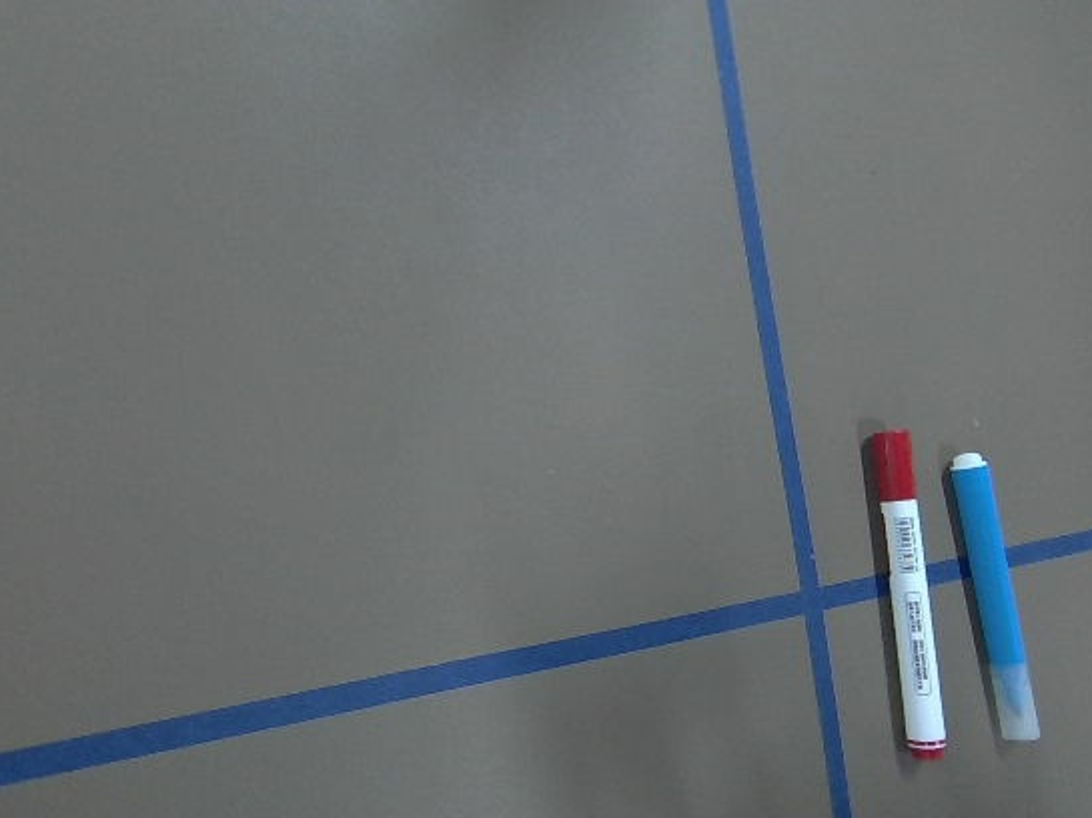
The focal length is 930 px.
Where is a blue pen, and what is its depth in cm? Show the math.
Pixel: (972, 480)
Edges: (967, 453), (1022, 740)
Size in the image = sqrt((1022 - 967)^2 + (740 - 453)^2) = 292 px
Real size ≈ 13.4 cm
Distance = focal length * real size / size in the image = 930 * 13.4 / 292 = 42.7 cm
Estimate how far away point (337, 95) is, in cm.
33.6
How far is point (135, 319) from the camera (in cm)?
30.6
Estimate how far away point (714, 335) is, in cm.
38.9
